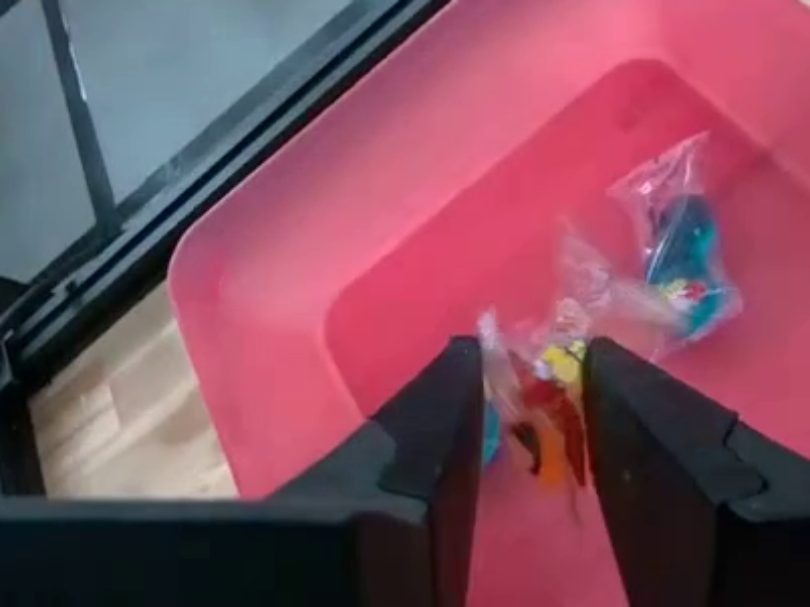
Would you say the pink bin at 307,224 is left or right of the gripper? left
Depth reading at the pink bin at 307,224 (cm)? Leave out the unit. 22.9
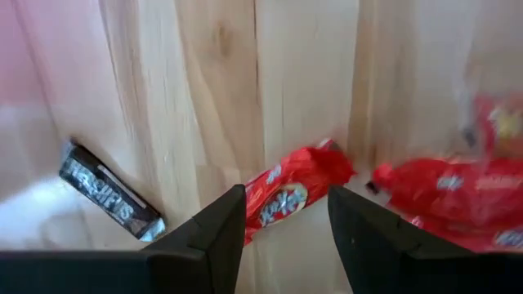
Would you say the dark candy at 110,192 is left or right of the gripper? left
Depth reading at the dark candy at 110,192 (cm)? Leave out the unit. 17.2
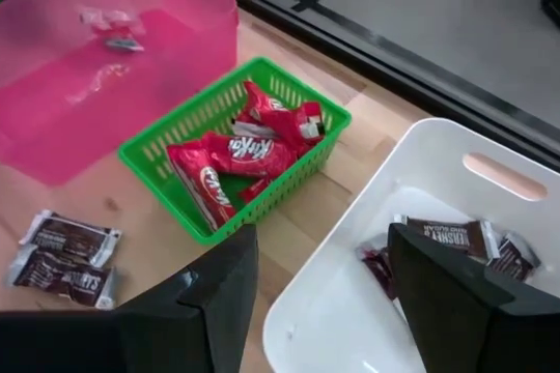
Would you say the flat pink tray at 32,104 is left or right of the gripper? left
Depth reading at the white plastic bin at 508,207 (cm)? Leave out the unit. 24.8
